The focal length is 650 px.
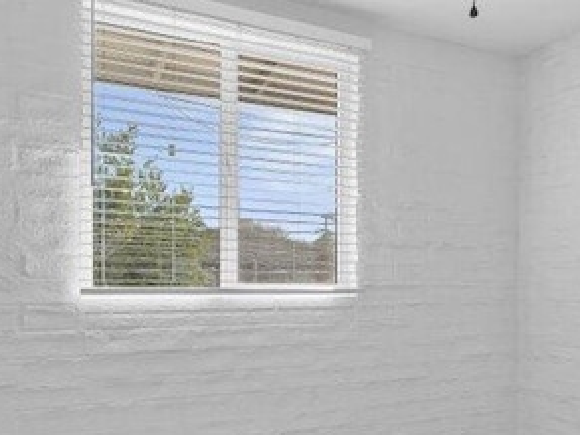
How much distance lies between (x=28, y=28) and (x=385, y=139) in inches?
63.5

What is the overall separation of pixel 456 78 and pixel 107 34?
1.75 metres

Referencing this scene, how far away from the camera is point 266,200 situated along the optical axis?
3.12 m

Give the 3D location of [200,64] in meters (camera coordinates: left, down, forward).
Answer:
(0.37, -0.67, 3.05)

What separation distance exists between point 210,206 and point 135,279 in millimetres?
452

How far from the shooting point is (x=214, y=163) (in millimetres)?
3030

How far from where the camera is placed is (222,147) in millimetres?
3048

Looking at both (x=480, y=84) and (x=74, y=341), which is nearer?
(x=74, y=341)

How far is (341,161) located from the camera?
3.29 metres

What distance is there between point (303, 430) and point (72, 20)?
2001 mm

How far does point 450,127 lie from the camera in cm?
350

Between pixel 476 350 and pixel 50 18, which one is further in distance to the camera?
pixel 476 350

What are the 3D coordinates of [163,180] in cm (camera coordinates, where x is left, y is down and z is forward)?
(52, -15, 293)

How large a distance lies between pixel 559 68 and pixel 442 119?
2.26 feet

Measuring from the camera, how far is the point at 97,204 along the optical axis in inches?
111

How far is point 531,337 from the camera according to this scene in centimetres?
345

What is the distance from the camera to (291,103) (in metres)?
3.21

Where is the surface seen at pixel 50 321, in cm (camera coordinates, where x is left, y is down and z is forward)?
(91, 41, 269)

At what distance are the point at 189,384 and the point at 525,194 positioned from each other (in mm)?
2094

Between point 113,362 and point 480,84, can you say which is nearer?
point 113,362

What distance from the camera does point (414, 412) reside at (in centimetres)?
326
